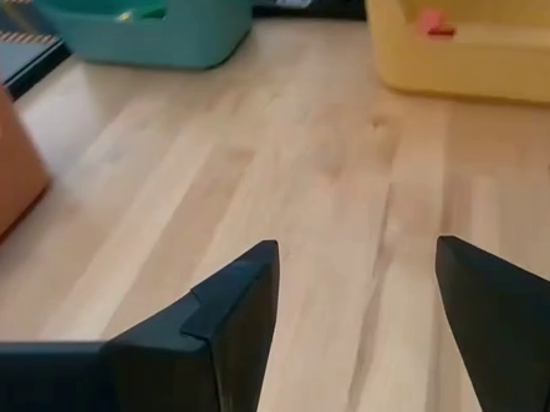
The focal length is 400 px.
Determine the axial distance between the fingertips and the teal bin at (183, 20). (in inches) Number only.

16.0

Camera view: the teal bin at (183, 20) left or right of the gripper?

left

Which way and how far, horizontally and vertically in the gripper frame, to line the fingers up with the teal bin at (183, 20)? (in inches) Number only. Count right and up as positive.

(-6.5, 3.3)

